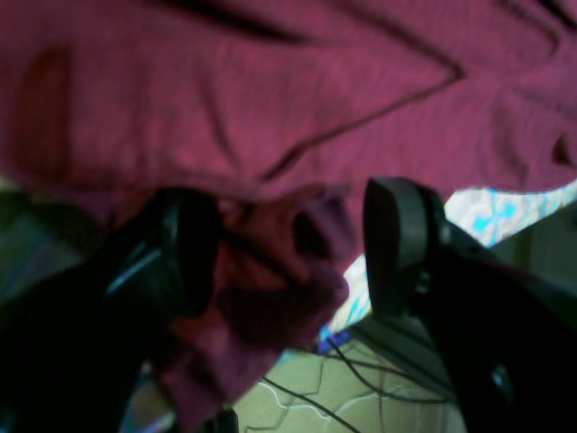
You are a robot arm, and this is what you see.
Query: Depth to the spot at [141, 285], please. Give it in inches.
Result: Around 3 inches
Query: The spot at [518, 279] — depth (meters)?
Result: Around 0.06 meters
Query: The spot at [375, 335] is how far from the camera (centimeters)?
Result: Around 32 centimeters
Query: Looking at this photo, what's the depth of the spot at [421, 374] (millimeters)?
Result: Around 279 millimeters
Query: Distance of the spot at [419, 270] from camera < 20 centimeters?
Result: Yes
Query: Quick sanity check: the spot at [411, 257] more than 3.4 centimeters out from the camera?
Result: Yes
